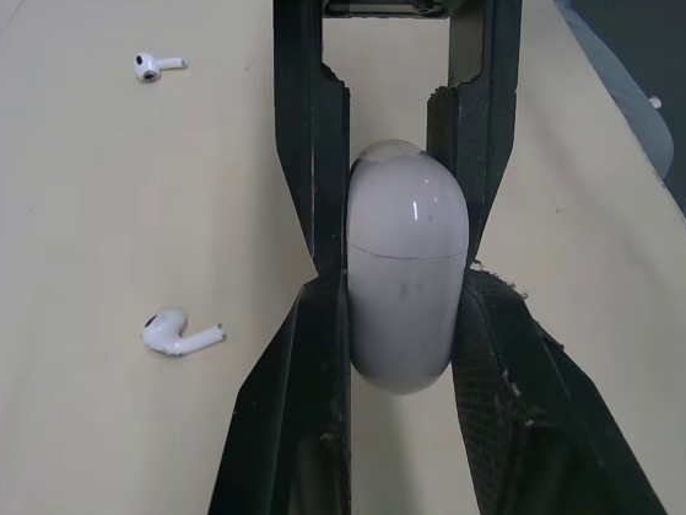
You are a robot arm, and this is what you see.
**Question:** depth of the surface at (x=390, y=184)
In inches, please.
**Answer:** About 3.1 inches.

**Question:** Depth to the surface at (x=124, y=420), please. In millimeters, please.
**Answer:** I'd say 174 millimeters.

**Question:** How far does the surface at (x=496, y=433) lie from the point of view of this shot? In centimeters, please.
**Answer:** It's about 6.5 centimeters away.

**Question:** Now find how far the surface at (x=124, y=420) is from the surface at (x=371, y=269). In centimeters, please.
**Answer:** Somewhere around 13.9 centimeters.

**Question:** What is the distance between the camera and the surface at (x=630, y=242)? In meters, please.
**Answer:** Estimated at 0.198 meters.

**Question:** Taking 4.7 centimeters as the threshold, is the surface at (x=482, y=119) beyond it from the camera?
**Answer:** Yes.

